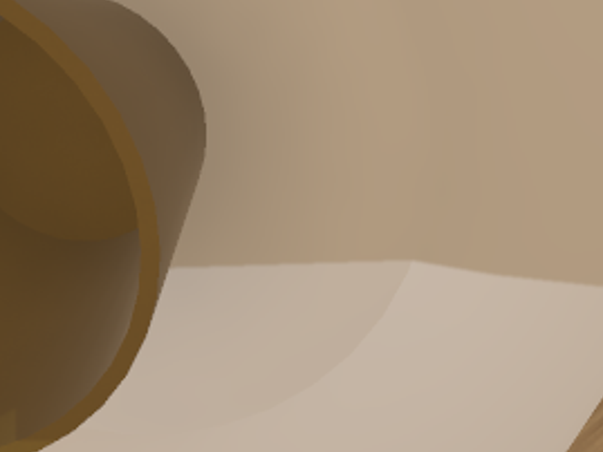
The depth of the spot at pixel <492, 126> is 10 in.
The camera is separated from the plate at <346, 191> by 10 in.
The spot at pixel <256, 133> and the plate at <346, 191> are 1 in apart.
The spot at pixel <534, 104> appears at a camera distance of 9 in.
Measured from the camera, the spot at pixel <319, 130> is 10 in away.
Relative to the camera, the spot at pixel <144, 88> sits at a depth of 8 in.
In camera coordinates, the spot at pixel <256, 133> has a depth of 10 in.
